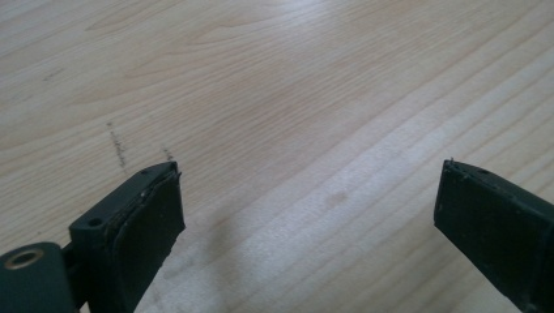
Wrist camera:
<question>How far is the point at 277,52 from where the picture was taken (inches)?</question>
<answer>6</answer>
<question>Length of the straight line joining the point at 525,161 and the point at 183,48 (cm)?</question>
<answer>18</answer>
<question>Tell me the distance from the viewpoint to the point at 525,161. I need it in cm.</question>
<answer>12</answer>
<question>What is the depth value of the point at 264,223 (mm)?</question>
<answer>118</answer>
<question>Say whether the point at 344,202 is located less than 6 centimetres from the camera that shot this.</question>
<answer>no</answer>
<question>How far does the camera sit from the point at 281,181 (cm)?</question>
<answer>12</answer>
